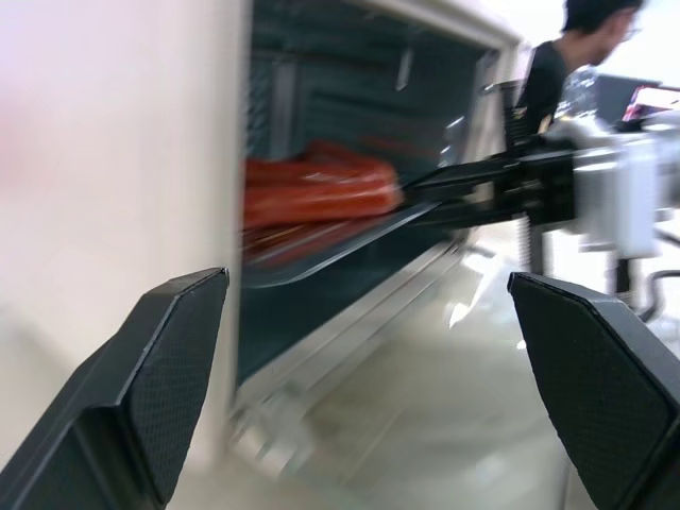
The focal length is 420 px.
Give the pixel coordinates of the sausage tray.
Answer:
(352, 235)

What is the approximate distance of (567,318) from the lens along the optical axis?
0.078 metres

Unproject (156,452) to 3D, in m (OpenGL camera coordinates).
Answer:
(-0.028, -0.030, -0.065)

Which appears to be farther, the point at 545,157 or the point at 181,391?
the point at 545,157

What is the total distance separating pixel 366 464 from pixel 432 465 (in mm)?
31

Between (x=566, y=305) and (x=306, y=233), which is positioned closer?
(x=566, y=305)

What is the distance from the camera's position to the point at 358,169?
239 millimetres

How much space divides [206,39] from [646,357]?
0.366 feet

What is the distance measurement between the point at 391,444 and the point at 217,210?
136 millimetres

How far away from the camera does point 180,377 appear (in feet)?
0.237

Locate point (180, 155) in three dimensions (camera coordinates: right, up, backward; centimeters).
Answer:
(-4.3, 2.7, -11.3)

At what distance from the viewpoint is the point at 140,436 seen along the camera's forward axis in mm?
60

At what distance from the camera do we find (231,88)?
4.19 inches

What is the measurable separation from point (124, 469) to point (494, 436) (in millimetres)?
191

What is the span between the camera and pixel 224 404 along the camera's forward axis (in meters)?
0.149

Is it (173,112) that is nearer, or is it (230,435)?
(173,112)

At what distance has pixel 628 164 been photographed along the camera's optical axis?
0.524 feet

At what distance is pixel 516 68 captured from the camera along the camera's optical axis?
0.979ft
